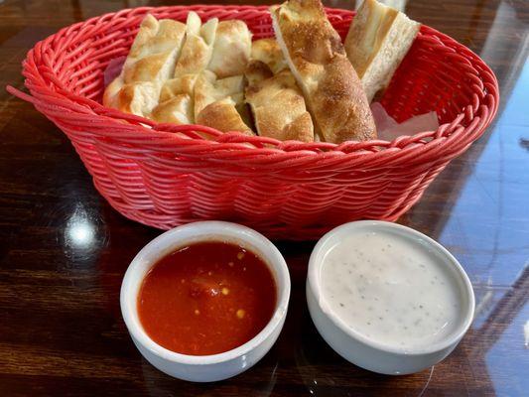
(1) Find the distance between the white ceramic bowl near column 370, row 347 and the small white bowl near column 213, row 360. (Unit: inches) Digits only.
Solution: 2.5
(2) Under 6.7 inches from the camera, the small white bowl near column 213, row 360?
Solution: Nope.
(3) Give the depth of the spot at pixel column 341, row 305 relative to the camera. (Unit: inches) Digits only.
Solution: 10.9
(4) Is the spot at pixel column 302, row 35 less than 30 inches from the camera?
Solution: Yep.
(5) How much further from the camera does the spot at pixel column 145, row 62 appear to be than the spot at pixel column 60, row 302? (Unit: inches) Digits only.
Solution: 2.4
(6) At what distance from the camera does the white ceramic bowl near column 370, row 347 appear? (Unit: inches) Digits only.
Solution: 10.2
